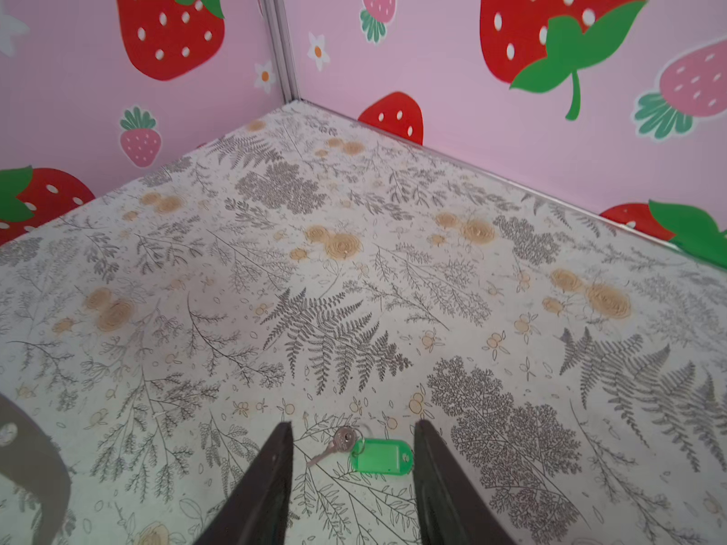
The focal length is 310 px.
viewer distance to the point at (588, 237) (millimetres) = 380
farthest of the point at (160, 190) and the point at (427, 353) = point at (160, 190)
the point at (551, 367) depth (millimetres) = 283
camera range to the point at (632, 458) (millimetres) = 240
